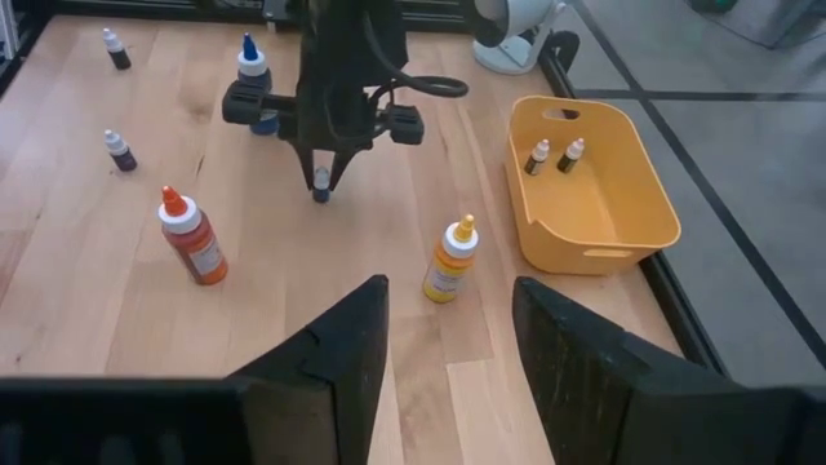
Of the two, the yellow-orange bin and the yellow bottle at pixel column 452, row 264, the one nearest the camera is the yellow bottle.
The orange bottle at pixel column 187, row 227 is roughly 3.2 centimetres across.
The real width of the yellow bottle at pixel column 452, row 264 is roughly 3.1 centimetres.
